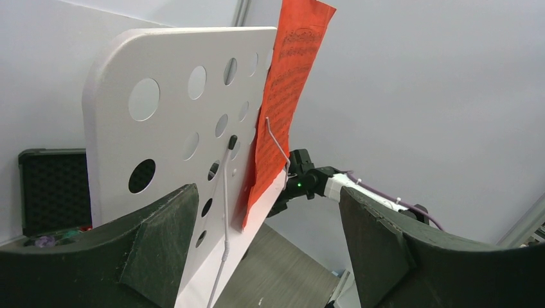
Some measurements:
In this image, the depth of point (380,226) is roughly ninety-two millimetres.
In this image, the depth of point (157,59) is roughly one hundred twenty-five millimetres.
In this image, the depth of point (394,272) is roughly eighty-two millimetres.
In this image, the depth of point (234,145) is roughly two hundred sixty-seven millimetres.
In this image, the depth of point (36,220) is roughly six hundred seventy-two millimetres.
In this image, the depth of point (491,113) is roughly seven hundred five millimetres.
